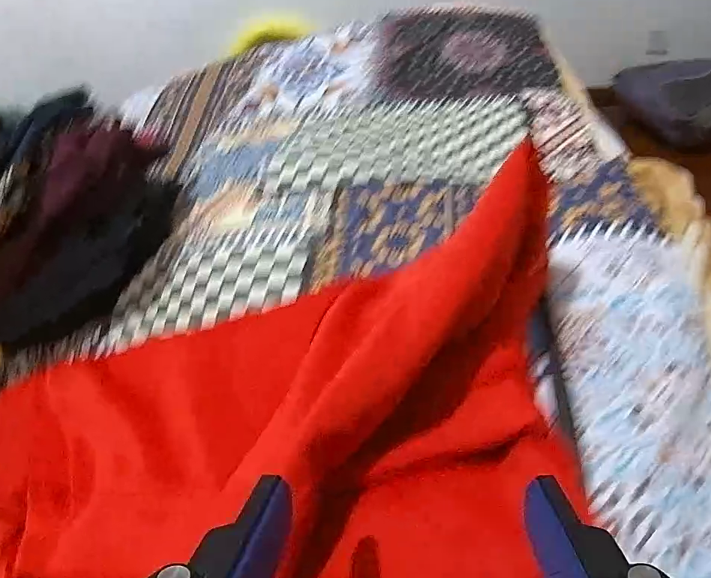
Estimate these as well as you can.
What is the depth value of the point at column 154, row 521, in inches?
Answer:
8.1 inches from the camera.
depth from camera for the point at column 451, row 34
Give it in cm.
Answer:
It's roughly 60.5 centimeters from the lens.
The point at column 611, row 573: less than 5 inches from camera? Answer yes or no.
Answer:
yes
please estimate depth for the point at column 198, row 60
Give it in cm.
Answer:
The depth is 134.4 centimeters.
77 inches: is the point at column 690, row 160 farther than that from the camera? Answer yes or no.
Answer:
no
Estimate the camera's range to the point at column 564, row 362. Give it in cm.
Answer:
I'd estimate 18.8 centimeters.
